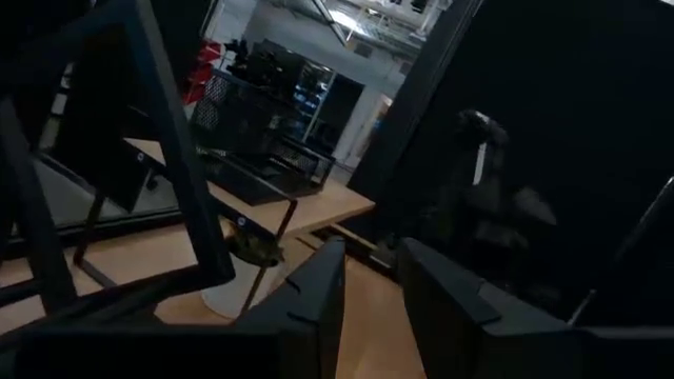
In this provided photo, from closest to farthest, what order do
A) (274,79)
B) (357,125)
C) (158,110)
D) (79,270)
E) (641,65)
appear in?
(158,110) < (79,270) < (641,65) < (274,79) < (357,125)

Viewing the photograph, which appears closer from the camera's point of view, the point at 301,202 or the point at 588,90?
the point at 301,202

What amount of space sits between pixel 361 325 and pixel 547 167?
870 millimetres

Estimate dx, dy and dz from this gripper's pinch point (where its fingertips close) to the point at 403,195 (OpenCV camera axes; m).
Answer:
(0.207, -0.011, 1.041)

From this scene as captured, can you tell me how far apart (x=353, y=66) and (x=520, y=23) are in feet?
10.654

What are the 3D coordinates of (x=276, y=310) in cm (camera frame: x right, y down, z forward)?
(-1.1, 2.1, 6.1)

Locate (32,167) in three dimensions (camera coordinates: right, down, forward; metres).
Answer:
(-0.248, -0.020, 0.272)

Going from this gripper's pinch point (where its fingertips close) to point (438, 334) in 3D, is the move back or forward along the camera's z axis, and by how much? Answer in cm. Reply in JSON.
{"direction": "back", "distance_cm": 3.4}

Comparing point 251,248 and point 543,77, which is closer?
point 251,248

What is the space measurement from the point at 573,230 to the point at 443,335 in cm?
121.6

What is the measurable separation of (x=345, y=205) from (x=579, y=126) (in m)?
0.912

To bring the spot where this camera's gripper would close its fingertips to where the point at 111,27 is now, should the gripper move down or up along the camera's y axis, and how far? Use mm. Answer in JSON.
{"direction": "up", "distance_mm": 132}

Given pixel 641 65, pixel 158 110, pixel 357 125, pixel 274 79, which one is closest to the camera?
pixel 158 110

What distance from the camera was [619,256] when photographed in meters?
1.046

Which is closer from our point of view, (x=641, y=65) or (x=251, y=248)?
(x=251, y=248)

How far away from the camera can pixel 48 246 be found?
27.0cm

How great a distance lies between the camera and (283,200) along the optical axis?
0.337 meters

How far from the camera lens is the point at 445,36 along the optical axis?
1.167 meters

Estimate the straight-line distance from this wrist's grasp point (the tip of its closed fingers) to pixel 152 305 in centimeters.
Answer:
18.2

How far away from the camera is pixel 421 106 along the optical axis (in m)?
1.119

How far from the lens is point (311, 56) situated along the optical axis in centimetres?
414.6

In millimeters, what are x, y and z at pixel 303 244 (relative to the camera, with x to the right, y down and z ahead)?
(-71, 104, 685)

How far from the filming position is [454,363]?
0.069 meters

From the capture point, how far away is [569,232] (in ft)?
3.477

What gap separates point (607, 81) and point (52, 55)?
1.267 m

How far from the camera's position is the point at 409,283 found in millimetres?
94

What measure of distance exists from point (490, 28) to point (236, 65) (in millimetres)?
2684
